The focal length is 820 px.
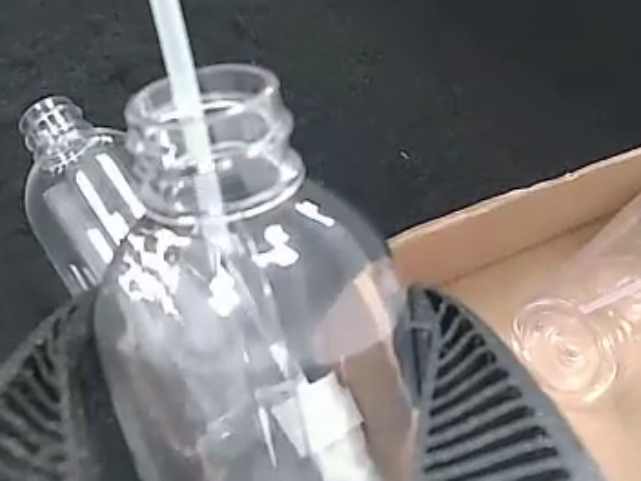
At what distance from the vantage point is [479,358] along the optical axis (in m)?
0.12

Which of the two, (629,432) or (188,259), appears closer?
(188,259)

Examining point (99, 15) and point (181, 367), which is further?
point (99, 15)

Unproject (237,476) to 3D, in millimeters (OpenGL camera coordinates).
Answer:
(-12, -35, -124)

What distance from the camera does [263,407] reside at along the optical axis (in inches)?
4.81

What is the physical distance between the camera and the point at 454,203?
0.968ft

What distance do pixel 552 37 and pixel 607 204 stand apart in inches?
3.70

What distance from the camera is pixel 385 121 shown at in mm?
306

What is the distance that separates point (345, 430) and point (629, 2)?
0.32m

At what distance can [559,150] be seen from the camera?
1.052 feet

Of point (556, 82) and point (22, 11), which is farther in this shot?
point (556, 82)

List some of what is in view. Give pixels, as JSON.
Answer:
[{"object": "clear bottle", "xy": [239, 325]}]

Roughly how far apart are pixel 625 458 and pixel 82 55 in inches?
8.72

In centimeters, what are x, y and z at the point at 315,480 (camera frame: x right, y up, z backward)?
(-0.1, -3.5, -12.4)

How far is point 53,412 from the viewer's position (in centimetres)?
10.9

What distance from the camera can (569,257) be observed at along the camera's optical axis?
0.29 meters

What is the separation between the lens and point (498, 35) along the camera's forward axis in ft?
1.13

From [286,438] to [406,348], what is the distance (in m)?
0.02
